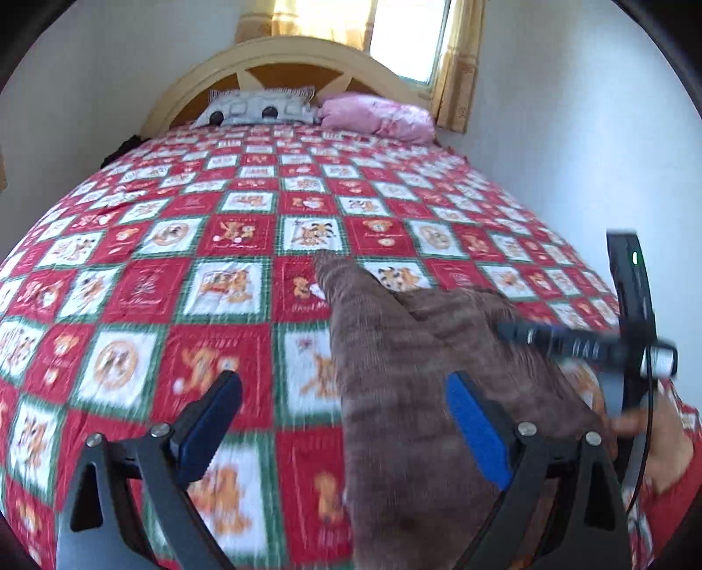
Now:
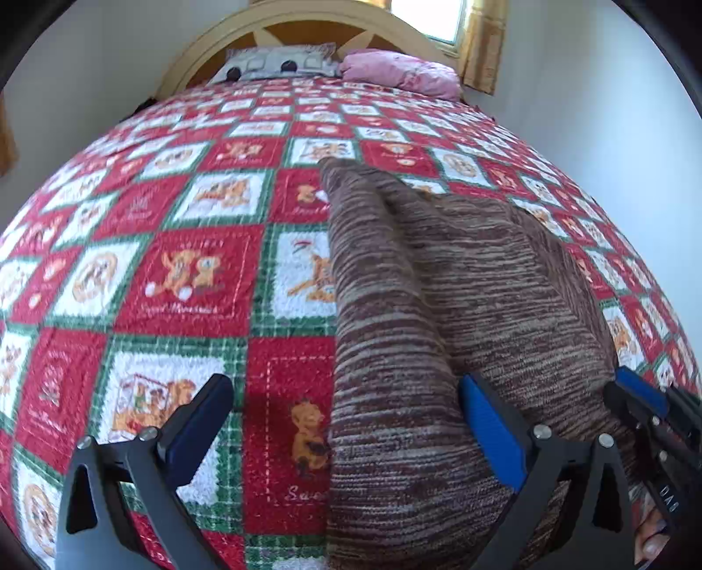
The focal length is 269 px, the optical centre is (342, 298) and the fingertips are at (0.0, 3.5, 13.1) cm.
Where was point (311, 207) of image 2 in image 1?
[307, 304]
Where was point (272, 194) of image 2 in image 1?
[272, 288]
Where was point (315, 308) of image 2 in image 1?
[322, 404]
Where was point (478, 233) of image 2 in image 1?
[446, 331]
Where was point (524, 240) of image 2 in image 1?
[488, 330]
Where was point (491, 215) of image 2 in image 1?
[459, 305]
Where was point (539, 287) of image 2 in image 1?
[498, 373]
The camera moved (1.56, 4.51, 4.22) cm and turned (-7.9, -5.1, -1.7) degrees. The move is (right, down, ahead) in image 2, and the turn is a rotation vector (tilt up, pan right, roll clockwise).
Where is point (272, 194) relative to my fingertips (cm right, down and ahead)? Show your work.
Same point in image 1: (272, 288)
Lens distortion: too large to triangulate
Depth ≈ 21.8 cm
Right of the camera ≈ -6.2 cm
Down from the camera ≈ -9.2 cm
From the fingertips = (right, down, depth) - fingertips = (-6.2, -9.2, 21.8) - (0.0, 3.5, 13.1) = (-6.2, -12.7, 8.7) cm
If I closed now, would that point be between the fingertips? no
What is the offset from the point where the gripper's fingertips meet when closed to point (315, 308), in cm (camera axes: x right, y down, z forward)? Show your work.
Same point in image 1: (322, 404)
Lens distortion: too large to triangulate
Depth ≈ 15.0 cm
Right of the camera = (x - centre x) × depth / focal length = (315 - 342) × 15.0 / 269 = -1.5 cm
Down from the camera = (y - centre y) × depth / focal length = (308 - 298) × 15.0 / 269 = 0.6 cm
From the fingertips = (right, down, depth) - fingertips = (-1.5, 0.6, 15.0) - (0.0, 3.5, 13.1) = (-1.5, -2.9, 1.9) cm
If I closed now, would that point be between the fingertips? no
